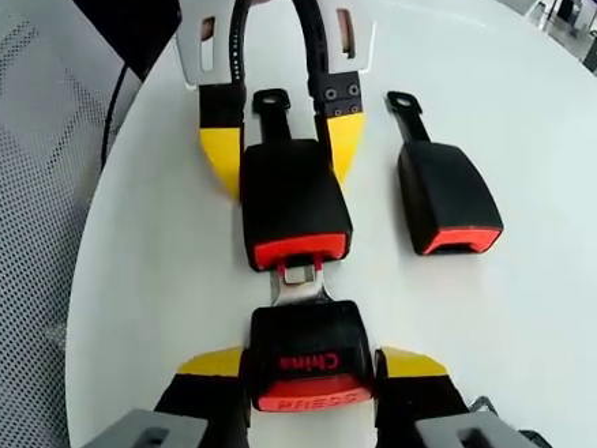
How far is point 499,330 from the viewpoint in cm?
13.5

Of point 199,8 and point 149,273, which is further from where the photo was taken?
point 149,273

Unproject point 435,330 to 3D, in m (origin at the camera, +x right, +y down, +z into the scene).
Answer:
(0.074, 0.057, 0.136)

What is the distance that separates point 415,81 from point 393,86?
3.2 cm

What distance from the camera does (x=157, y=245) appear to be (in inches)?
6.18

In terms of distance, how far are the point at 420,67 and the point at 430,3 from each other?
355 millimetres

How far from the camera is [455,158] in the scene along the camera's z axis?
15.6 centimetres

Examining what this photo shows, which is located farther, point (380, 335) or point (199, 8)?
point (380, 335)

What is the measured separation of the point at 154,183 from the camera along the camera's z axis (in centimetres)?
18.1

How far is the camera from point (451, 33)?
0.337 metres

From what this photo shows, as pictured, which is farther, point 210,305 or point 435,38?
point 435,38

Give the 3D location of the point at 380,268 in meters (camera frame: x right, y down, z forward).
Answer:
(0.046, 0.025, 0.155)

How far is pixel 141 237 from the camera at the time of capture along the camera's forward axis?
15.9 centimetres

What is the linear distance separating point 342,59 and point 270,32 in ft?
0.799

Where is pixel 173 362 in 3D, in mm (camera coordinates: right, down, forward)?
(-63, 70, 124)

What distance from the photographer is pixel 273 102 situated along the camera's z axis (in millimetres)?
205

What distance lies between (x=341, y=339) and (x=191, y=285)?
0.084 m

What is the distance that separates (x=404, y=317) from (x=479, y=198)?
0.261ft

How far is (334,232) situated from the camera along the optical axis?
0.430 feet

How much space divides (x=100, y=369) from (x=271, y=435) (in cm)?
9.9

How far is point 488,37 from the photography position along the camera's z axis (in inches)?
13.99

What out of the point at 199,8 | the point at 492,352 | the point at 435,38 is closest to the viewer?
the point at 199,8

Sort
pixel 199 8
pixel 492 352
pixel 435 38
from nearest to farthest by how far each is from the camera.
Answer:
1. pixel 199 8
2. pixel 492 352
3. pixel 435 38
